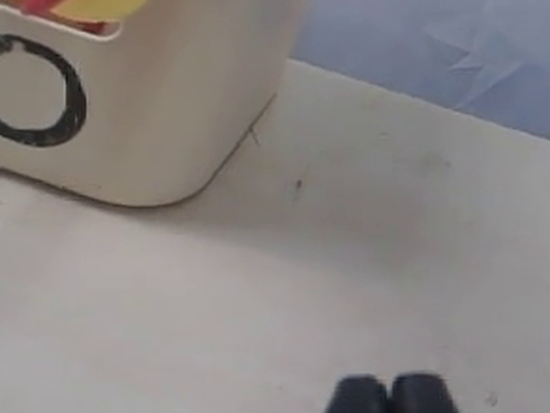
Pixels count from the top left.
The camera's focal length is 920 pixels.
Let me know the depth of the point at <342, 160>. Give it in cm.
Estimated at 58.0 cm.

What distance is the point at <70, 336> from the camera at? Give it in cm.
About 40.2 cm from the camera.

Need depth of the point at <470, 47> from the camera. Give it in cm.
Its depth is about 78.5 cm.

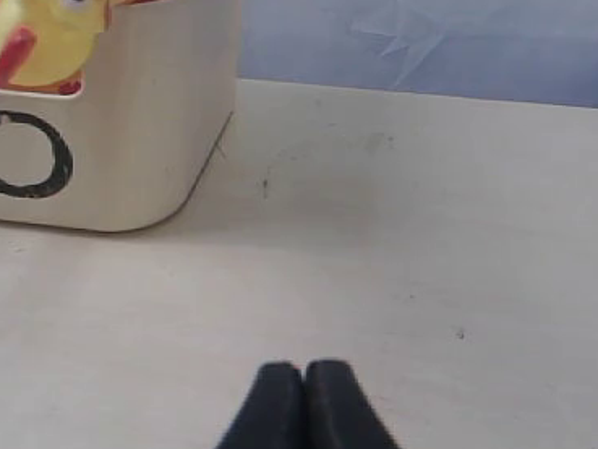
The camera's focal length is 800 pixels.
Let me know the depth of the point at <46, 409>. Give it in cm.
Estimated at 36.5 cm.

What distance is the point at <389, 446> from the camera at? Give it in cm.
About 9.2 cm from the camera.

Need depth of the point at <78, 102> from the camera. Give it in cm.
Its depth is about 42.5 cm.

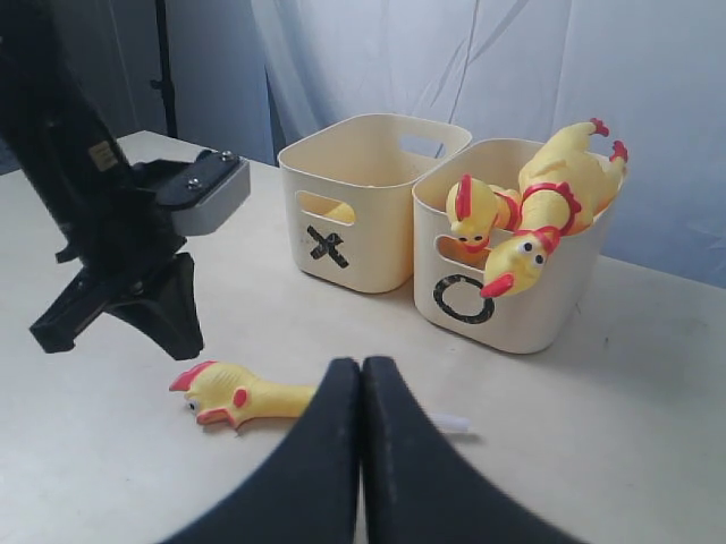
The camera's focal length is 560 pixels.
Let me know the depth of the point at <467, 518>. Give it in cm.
Estimated at 6.3 cm.

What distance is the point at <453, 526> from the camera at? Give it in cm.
About 6.1 cm from the camera.

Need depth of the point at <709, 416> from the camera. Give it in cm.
Its depth is about 50.0 cm.

